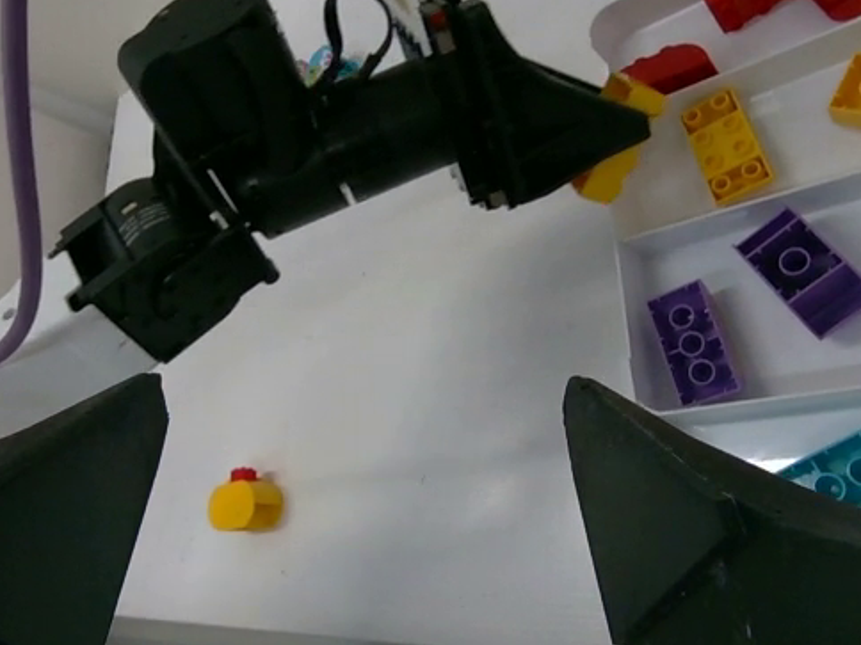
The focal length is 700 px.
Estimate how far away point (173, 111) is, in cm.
28.9
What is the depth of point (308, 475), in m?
0.571
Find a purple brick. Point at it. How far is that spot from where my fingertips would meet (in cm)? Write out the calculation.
Where the fingertips would meet: at (361, 392), depth ≈ 14.9 cm
Purple brick: at (806, 272), depth ≈ 31.9 cm
Ahead = object depth − fingertip depth = 31.9 − 14.9 = 17.0 cm
Right of the fingertips ≈ 19.8 cm
Down from the fingertips ≈ -3.3 cm
Distance = √(ahead² + right² + down²) = √(17.0² + 19.8² + (-3.3)²) = 26.3 cm
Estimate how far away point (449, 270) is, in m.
0.521
